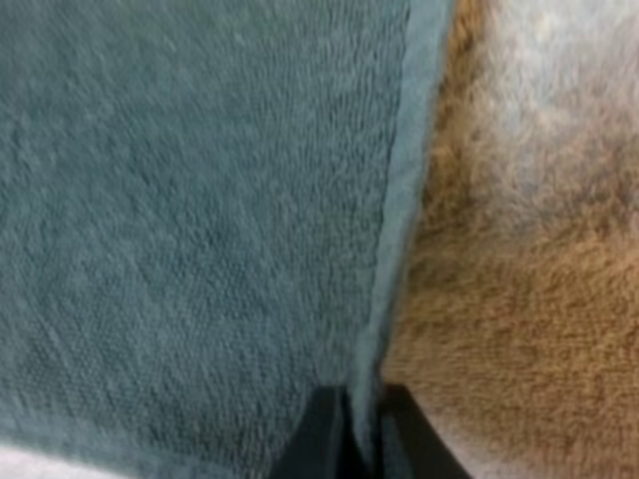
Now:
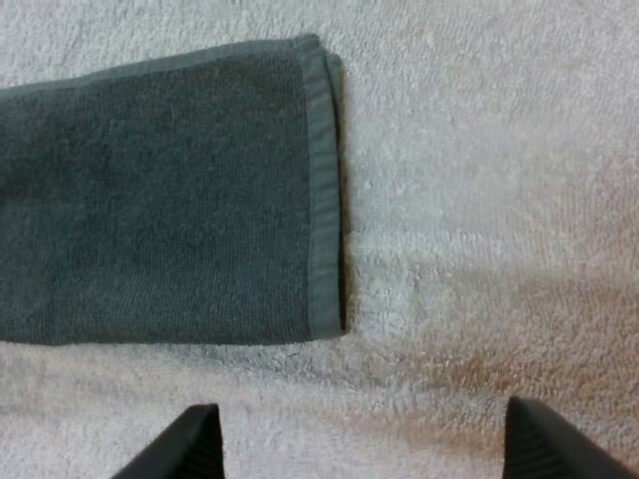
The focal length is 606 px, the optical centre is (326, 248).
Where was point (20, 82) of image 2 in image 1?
out of view
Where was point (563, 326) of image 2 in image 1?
out of view
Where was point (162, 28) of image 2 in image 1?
out of view
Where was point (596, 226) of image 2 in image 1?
out of view
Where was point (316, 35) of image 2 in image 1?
out of view
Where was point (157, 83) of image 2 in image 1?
out of view
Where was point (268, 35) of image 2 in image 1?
out of view
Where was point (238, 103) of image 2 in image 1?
out of view
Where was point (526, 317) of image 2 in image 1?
out of view
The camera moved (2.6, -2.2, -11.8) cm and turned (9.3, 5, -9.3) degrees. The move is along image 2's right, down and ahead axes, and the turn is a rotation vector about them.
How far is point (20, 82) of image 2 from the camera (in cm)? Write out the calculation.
Same point in image 1: out of view, so can't triangulate
Estimated depth ≈ 36.4 cm
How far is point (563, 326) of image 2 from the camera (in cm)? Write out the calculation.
Same point in image 1: out of view, so can't triangulate
Estimated depth ≈ 27.0 cm
